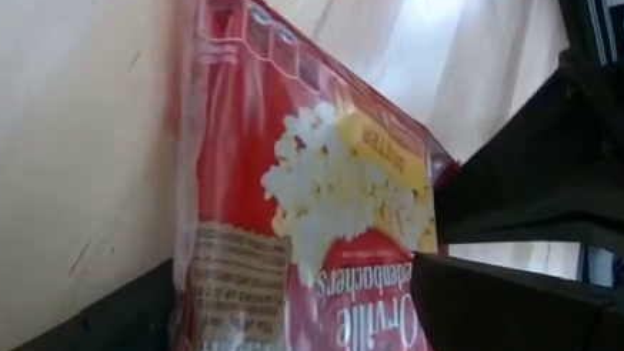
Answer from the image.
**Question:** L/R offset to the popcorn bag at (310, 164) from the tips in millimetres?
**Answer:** 4 right

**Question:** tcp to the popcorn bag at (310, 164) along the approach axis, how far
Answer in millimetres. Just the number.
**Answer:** 19

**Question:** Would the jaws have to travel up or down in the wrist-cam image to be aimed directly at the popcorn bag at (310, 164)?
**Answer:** up

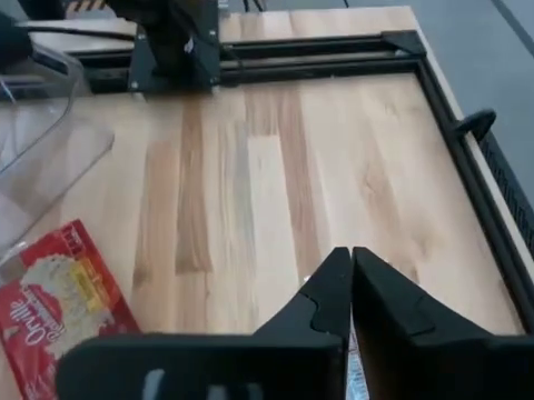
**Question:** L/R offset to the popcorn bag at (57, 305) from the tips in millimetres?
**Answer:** 271 left

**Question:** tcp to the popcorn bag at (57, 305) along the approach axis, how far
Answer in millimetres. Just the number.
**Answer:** 205

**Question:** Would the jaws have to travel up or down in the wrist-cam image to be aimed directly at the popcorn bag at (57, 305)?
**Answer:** down

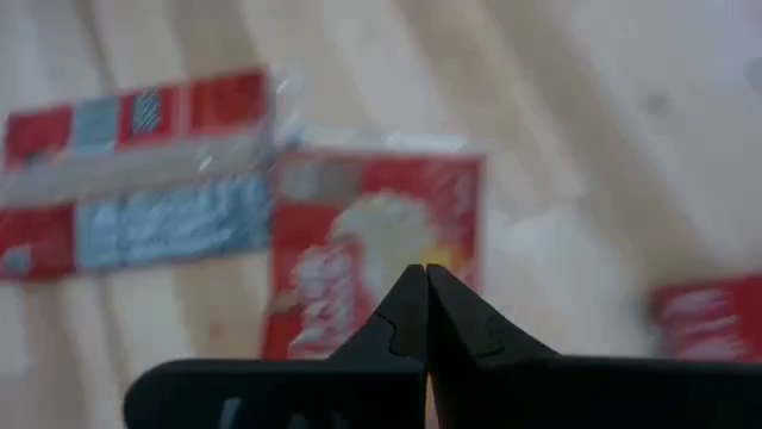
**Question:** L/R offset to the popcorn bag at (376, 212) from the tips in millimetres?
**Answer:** 14 left

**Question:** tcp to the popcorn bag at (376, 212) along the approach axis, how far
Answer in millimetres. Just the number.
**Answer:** 99

